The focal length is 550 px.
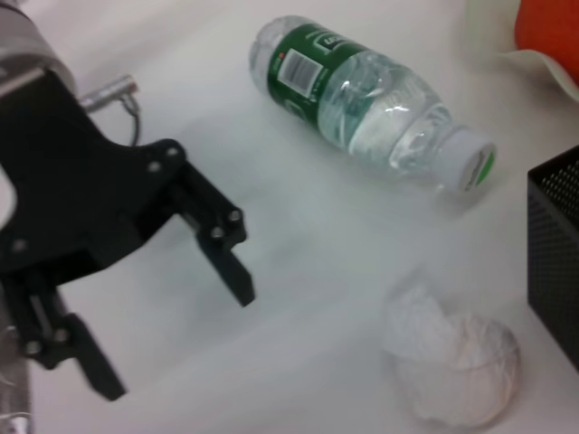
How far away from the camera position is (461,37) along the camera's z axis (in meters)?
0.378

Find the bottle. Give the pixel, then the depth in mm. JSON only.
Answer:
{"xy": [371, 100], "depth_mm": 306}

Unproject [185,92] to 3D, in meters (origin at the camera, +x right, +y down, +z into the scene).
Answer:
(-0.090, -0.102, 0.446)

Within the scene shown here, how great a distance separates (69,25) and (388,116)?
0.417 metres

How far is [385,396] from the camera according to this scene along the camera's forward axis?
10.41 inches

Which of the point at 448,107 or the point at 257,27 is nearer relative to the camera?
the point at 448,107

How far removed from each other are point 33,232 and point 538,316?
0.223 m

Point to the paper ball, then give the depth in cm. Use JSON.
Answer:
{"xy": [452, 366], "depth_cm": 26.2}

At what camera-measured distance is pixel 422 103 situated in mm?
299

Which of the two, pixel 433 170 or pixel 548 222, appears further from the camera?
pixel 433 170

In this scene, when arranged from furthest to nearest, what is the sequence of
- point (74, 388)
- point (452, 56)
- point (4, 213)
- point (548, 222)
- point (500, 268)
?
point (4, 213) → point (452, 56) → point (74, 388) → point (500, 268) → point (548, 222)

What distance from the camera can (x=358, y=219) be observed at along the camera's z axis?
0.324 metres

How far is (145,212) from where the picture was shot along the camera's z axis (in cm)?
21.9

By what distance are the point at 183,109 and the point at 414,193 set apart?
0.681 feet

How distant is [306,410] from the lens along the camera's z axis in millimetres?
273

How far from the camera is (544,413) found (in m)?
0.239

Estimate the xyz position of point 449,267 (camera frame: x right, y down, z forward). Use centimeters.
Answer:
(8.1, 2.6, 29.0)

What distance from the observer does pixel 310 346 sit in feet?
0.953

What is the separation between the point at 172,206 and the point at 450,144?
14.4 centimetres
